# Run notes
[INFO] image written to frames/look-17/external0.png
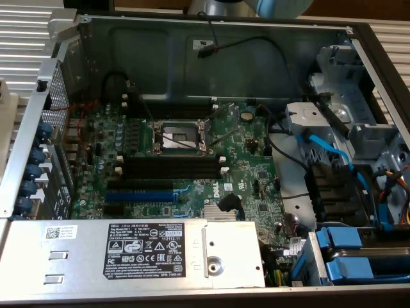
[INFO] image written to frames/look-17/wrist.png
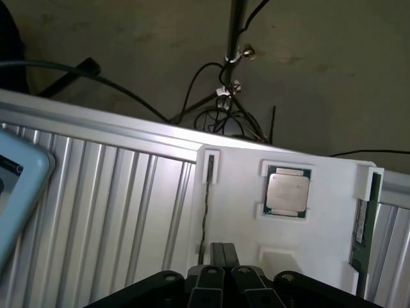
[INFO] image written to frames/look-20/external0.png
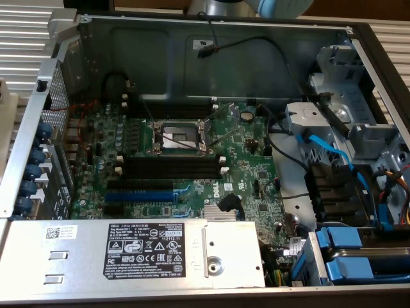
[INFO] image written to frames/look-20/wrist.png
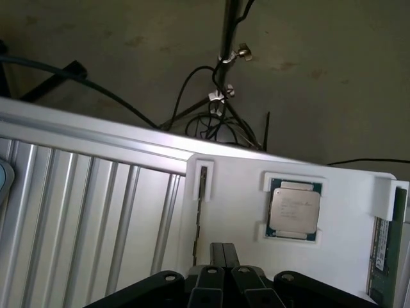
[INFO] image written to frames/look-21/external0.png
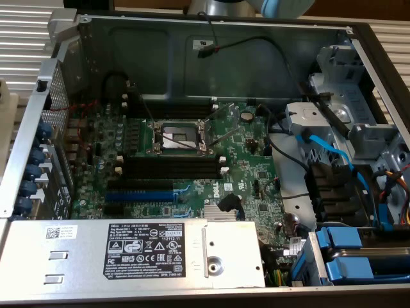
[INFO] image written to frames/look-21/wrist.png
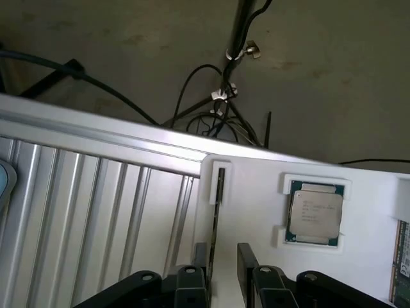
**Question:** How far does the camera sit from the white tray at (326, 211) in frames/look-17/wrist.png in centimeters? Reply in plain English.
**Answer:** That's 27.7 cm.

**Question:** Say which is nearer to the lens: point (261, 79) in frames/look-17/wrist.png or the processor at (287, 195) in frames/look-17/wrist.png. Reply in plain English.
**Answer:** The closer one is the processor at (287, 195) in frames/look-17/wrist.png.

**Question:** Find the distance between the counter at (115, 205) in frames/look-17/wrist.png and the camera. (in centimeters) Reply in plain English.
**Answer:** Looks like 29.5 cm.

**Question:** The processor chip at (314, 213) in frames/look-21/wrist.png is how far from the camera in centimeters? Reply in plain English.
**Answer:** I'd say 21.0 cm.

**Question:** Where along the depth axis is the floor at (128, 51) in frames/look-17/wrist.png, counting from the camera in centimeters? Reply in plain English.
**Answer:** Its depth is about 113.5 cm.

